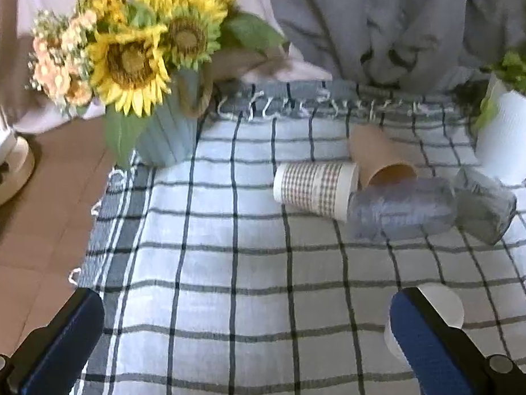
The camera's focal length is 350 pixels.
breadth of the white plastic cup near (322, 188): 5.9 cm.
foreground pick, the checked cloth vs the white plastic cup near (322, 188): The checked cloth.
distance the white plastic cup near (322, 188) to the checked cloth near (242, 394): 23.3 cm.
